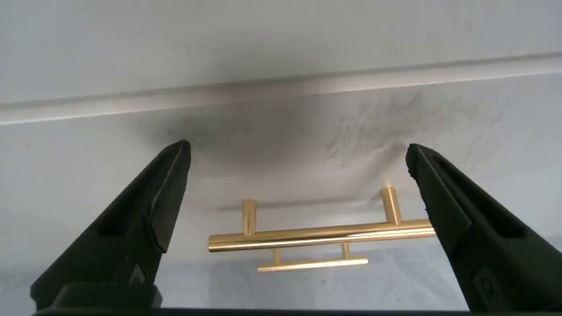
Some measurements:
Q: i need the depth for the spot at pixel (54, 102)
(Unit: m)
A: 0.123 meters.
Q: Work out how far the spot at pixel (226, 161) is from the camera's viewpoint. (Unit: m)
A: 0.152 meters.
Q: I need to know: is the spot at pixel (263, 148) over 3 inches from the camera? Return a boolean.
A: True
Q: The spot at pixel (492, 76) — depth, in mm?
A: 116 millimeters.
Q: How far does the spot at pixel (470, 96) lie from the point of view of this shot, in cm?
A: 12.2 centimeters.
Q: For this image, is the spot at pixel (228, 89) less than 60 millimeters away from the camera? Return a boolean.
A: False
